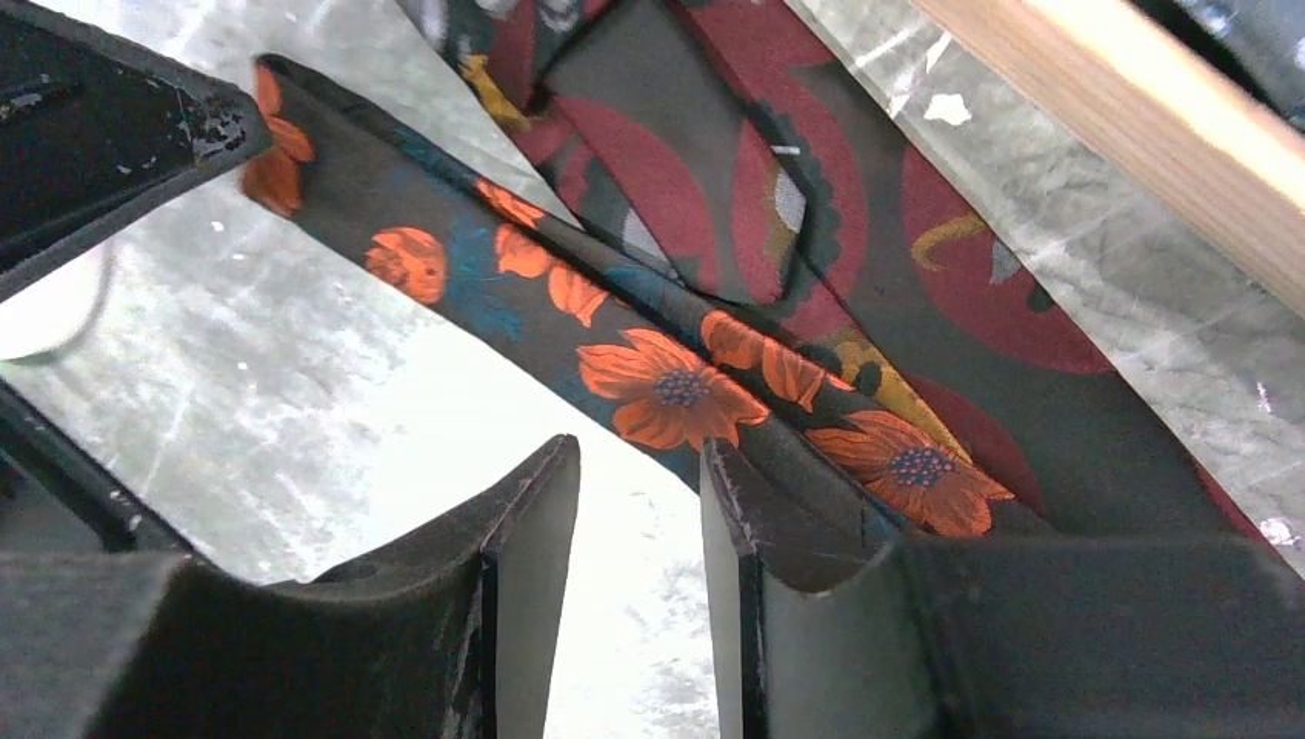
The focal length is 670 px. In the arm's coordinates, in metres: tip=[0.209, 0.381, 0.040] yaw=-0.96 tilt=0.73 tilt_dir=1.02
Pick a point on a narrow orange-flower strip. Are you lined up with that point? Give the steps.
Narrow orange-flower strip: at (687, 404)
Going straight down, the gripper lands at: (665, 428)
Gap right in the picture ≈ 0.006 m
Gap up in the picture ≈ 0.007 m
Picture right, in the arm's axes = (cos(yaw), sin(yaw)) = (cos(-0.96), sin(-0.96)) = (0.574, -0.819)
Picture up, in the arm's axes = (-sin(yaw), cos(yaw)) = (0.819, 0.574)
Move = gap right · picture right + gap up · picture up = 0.006 · (0.574, -0.819) + 0.007 · (0.819, 0.574) = (0.009, -0.001) m
Target = tip + move = (0.209, 0.381) + (0.009, -0.001) = (0.218, 0.380) m
Length of the move = √(0.009² + (-0.001)²) = 0.009 m
Lined up (within 0.02 m)? 0.009 < 0.02, so yes
